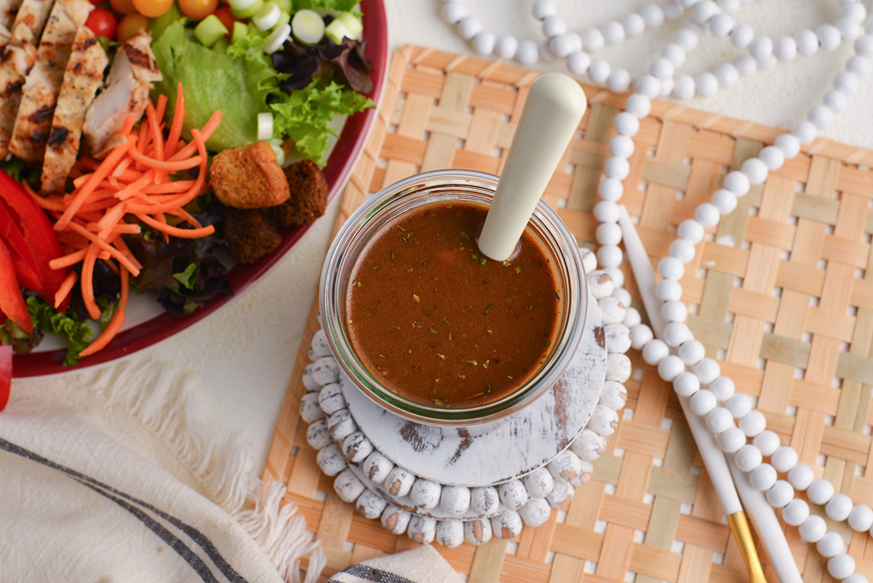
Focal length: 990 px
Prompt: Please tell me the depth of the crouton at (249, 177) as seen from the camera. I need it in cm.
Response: Roughly 39.5 cm from the viewpoint.

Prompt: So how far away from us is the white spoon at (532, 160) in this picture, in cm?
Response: It's 28.4 cm away.

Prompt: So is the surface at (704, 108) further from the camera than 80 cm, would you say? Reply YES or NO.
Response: NO.

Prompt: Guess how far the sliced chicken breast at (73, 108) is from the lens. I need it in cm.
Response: Estimated at 40.8 cm.

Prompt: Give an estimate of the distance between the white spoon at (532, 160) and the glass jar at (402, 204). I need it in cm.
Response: 8.5 cm

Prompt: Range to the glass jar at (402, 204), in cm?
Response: Maybe 35.8 cm.

